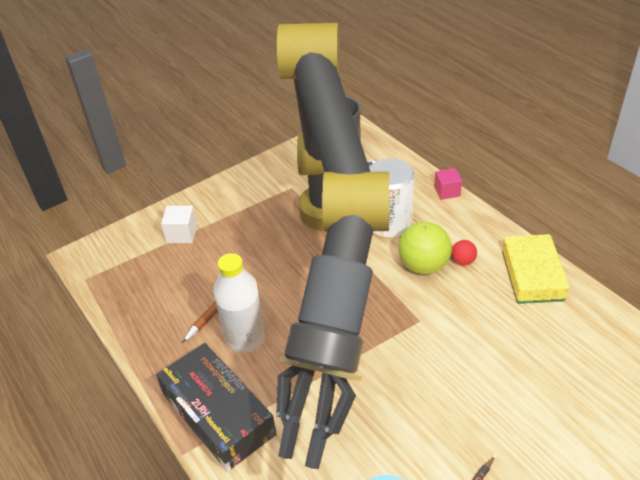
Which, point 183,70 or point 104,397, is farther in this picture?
point 183,70

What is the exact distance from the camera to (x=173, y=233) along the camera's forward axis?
1.156 meters

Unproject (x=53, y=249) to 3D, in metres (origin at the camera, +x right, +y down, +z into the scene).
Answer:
(-0.934, 0.033, 2.510)

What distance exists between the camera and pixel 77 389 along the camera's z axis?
2084 millimetres

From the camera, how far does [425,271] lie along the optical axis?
3.495ft

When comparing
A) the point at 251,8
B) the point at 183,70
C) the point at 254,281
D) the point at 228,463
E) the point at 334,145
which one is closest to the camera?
the point at 334,145

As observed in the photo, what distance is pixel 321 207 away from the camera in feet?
3.801

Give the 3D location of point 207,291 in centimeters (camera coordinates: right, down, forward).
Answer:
(-17.2, 7.9, 109.2)

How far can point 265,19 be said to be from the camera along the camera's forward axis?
3.634m

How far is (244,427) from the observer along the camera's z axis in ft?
2.844

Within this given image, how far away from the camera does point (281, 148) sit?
1.340m

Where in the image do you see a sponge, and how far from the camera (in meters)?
(534, 269), 1.046 meters

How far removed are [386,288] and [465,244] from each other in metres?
0.137

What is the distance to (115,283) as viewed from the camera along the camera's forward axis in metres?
1.114

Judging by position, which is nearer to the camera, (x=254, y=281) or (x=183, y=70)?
(x=254, y=281)

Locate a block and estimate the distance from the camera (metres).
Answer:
[179,224], 1.141 metres

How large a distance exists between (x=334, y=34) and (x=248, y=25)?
289.1cm

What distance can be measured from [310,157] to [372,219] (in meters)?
0.331

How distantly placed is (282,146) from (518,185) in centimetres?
150.8
